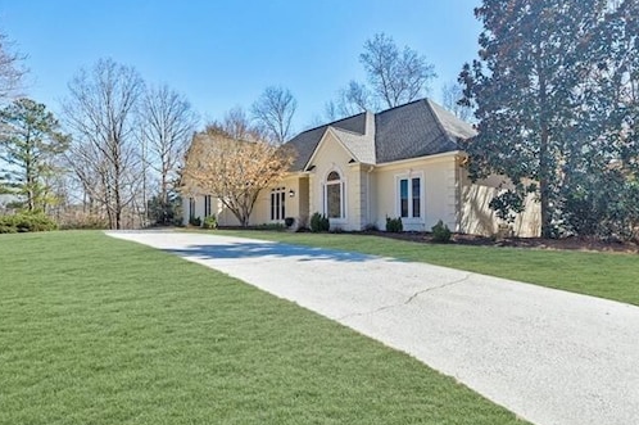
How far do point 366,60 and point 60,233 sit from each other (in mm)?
25358

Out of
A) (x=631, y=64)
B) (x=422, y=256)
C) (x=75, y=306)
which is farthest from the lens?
(x=631, y=64)

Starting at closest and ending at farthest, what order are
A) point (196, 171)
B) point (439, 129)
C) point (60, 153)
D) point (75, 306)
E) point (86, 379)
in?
point (86, 379) < point (75, 306) < point (439, 129) < point (196, 171) < point (60, 153)

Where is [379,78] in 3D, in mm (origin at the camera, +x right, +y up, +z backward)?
(5156, 11292, -33210)

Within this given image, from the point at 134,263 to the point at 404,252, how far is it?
6375 millimetres

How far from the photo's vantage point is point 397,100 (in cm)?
3308

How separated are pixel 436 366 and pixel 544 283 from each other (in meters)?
4.21

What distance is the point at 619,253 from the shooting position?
995 centimetres

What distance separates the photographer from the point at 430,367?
3.43 metres

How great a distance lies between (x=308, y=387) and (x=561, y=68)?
14.6 metres

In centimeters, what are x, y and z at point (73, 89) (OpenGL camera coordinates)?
(-1913, 964, -3279)

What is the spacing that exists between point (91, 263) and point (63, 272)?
96 centimetres

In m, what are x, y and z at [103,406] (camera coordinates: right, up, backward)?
(-1.49, -1.35, -2.84)

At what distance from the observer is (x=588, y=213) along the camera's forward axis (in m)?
12.6

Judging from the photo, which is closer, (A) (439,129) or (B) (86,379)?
(B) (86,379)

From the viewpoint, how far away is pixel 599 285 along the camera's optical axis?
249 inches

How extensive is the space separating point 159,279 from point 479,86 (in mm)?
13056

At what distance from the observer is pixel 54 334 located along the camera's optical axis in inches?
168

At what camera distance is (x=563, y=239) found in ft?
40.6

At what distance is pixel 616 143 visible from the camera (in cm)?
1249

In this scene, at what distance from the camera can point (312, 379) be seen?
125 inches

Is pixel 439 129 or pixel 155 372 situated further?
pixel 439 129
